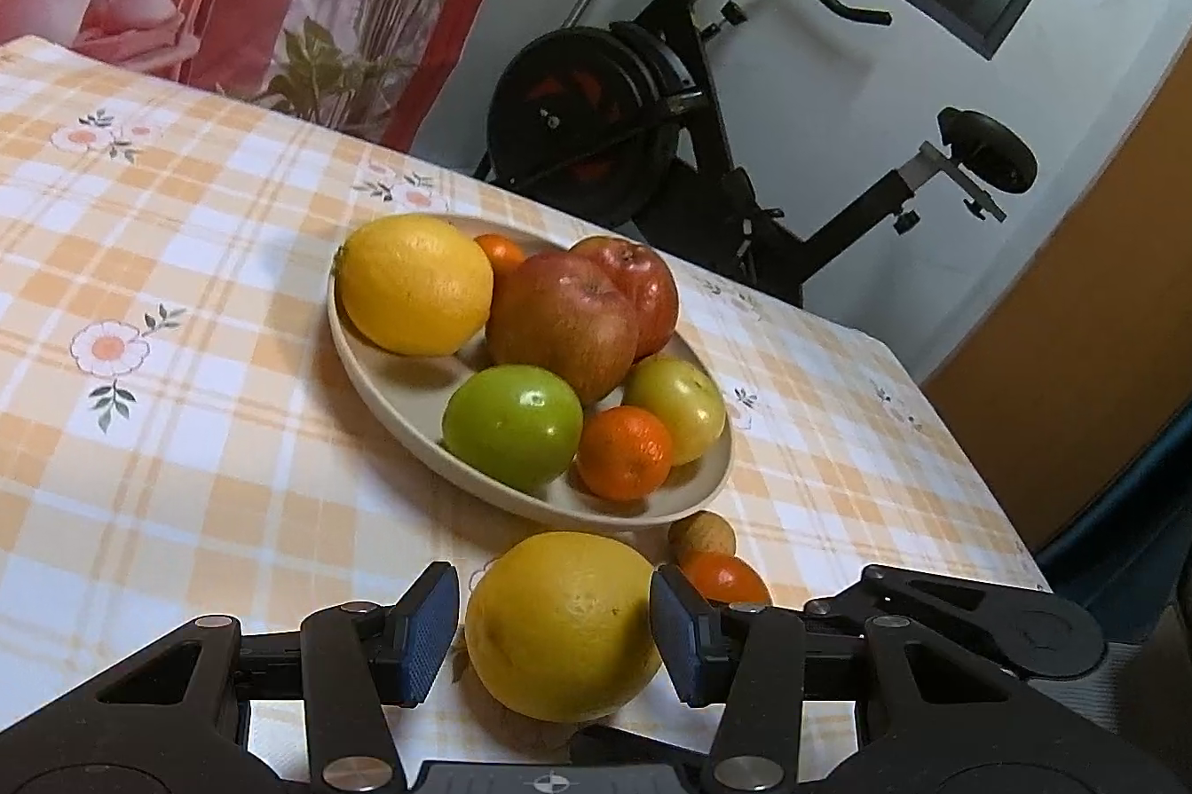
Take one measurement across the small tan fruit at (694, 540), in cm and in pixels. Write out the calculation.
Actual span: about 2.7 cm
Edge pixels: (669, 549), (732, 527)
Apparent span = sqrt((732 - 669)^2 + (549 - 527)^2) = 67 px
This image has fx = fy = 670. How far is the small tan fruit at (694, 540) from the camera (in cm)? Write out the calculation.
Distance from the camera = focal length * actual span / apparent span = 670 * 2.7 / 67 = 27.0 cm
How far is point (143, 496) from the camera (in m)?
0.176
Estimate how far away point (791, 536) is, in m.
0.321
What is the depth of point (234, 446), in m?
0.207
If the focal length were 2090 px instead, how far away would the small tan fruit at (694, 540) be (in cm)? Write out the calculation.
Distance from the camera = focal length * actual span / apparent span = 2090 * 2.7 / 67 = 84.2 cm
